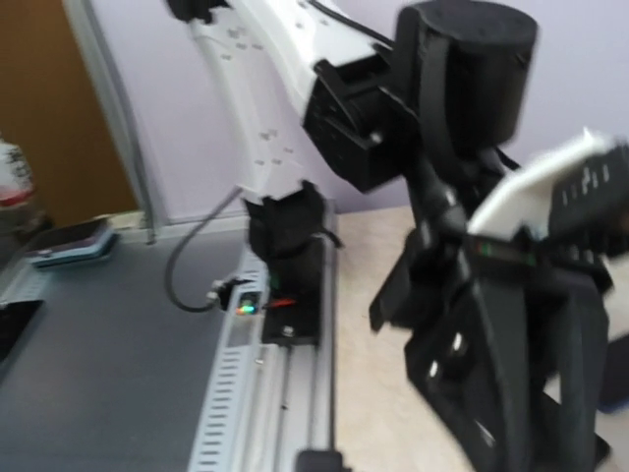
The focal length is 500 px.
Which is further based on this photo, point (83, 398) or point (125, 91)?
point (125, 91)

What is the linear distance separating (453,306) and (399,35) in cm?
14.3

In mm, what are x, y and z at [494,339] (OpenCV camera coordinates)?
(67, 37, 172)

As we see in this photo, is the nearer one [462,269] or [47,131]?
[462,269]

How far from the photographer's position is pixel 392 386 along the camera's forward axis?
1.572 ft

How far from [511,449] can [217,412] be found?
38.1 centimetres

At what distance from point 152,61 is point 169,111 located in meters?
0.081

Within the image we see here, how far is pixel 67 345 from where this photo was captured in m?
0.611

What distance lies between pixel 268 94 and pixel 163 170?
36.6 cm

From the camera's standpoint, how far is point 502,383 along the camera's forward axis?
167mm

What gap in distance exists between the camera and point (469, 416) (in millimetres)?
192

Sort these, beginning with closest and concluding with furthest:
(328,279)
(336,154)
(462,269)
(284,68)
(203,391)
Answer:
(462,269) → (336,154) → (284,68) → (203,391) → (328,279)

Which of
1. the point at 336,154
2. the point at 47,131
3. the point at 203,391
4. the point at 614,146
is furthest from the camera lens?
the point at 47,131

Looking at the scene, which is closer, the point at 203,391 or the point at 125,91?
the point at 203,391

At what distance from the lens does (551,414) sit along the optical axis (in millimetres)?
173

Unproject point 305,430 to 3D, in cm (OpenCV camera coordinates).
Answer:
(-0.4, 18.2, 45.4)

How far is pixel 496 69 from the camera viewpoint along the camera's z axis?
20.7cm

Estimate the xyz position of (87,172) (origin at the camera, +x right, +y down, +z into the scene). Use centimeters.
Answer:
(-66.7, -19.2, 142.9)

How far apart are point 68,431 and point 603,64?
0.854 meters

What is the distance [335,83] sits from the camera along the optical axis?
30.2 centimetres

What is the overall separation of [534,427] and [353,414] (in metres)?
0.311

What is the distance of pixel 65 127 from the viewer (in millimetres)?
1350

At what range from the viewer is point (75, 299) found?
0.697m
